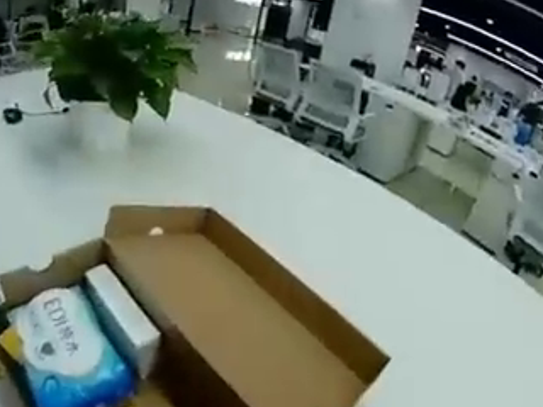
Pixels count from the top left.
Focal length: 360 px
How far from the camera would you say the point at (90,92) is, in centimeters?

63.6

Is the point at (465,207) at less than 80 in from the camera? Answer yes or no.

No.

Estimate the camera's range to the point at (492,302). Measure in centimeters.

61.4

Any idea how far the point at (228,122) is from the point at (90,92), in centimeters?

51.3

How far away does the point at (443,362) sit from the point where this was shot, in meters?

0.447

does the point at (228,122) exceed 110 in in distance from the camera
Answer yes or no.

No.

